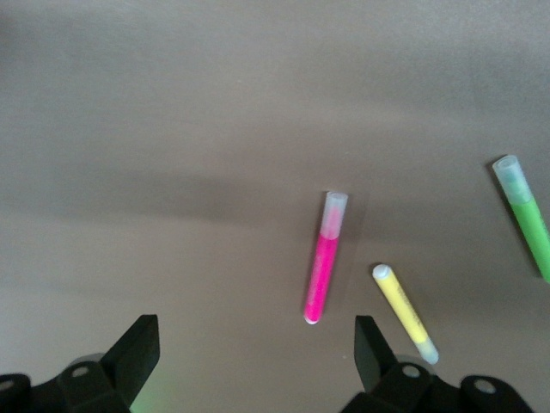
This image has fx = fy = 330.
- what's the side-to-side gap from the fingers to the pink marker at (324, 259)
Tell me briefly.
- Roughly 5 centimeters right for the pink marker at (324, 259).
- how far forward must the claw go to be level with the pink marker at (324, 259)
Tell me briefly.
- The pink marker at (324, 259): 11 centimeters.
